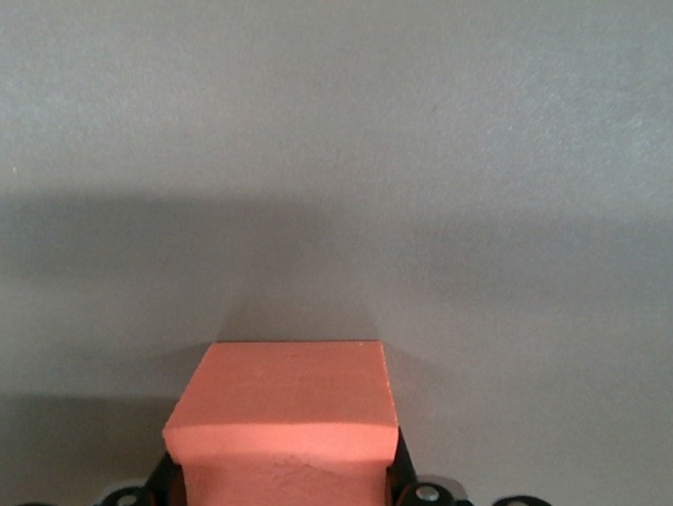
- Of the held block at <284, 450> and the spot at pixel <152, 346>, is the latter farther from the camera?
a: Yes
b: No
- a: Yes
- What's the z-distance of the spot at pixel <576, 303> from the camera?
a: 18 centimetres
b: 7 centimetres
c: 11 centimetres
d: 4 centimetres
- a: 18 centimetres
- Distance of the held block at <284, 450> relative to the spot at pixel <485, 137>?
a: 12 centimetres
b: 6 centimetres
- a: 12 centimetres
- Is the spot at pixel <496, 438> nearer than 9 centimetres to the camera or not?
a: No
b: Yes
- a: No
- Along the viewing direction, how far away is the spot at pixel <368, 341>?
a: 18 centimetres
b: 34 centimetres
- a: 18 centimetres
